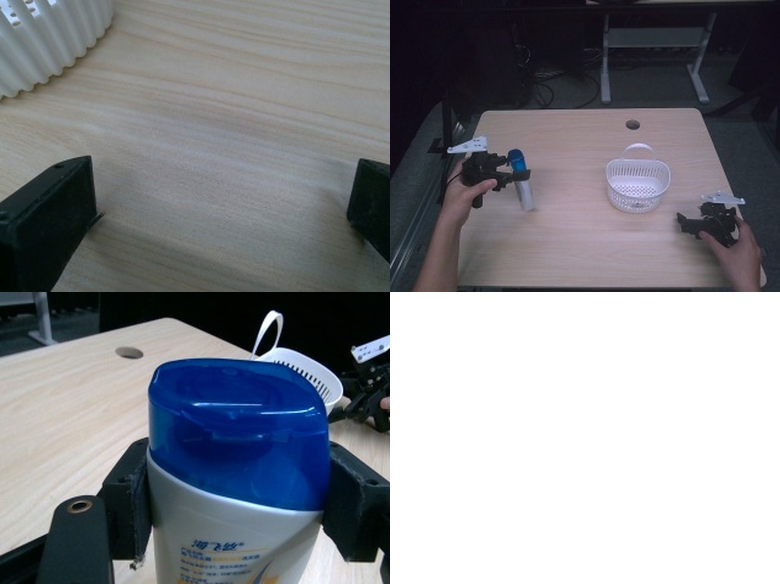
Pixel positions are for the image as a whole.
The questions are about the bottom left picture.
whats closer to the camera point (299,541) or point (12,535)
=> Point (299,541)
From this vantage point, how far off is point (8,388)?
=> ~0.345m
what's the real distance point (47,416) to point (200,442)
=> ~0.314m
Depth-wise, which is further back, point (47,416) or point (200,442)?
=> Point (47,416)
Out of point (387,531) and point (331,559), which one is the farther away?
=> Point (331,559)
